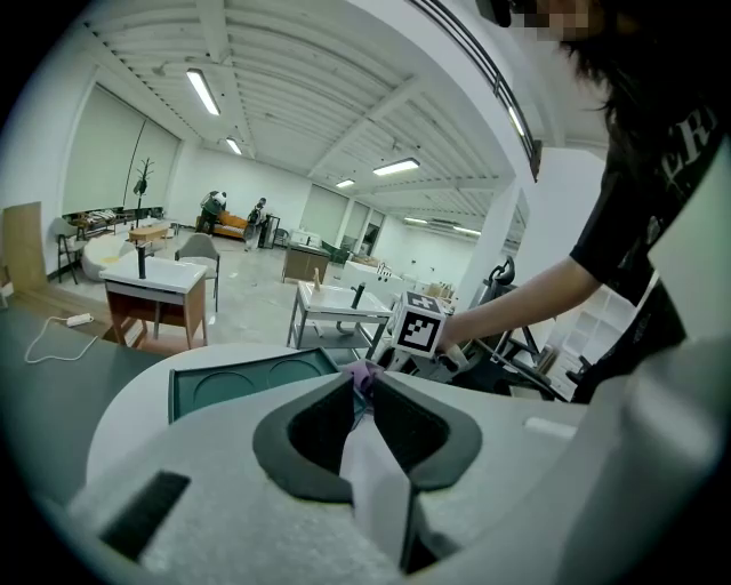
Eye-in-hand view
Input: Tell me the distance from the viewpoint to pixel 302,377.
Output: 243mm
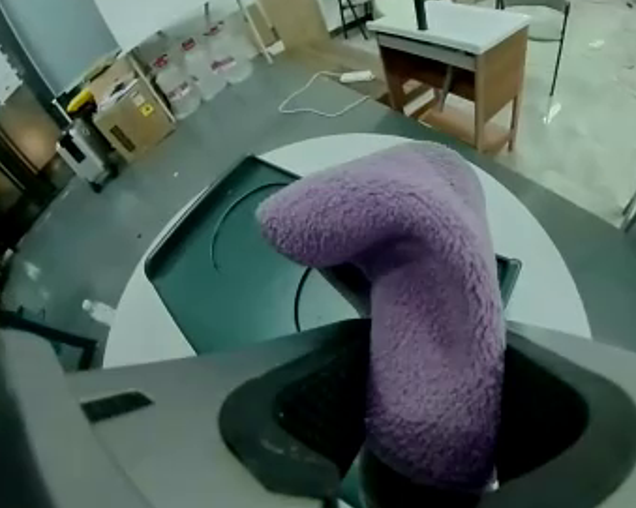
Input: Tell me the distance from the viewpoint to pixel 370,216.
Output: 78mm
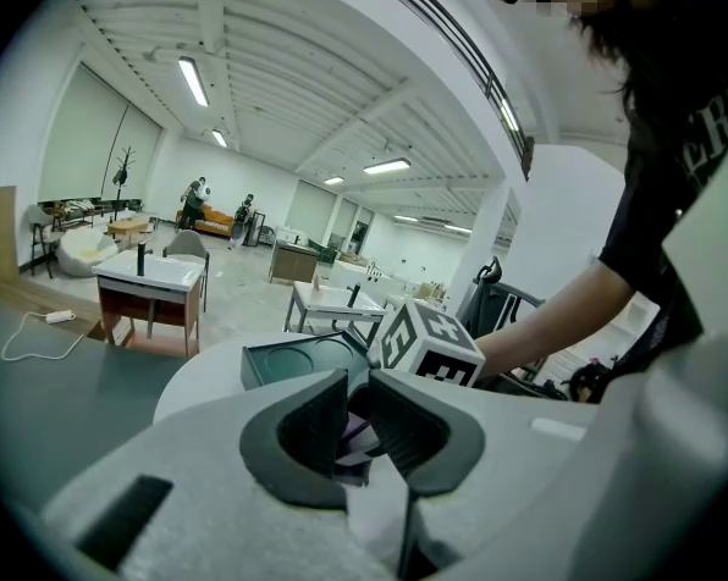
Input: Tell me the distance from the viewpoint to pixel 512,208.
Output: 2402mm
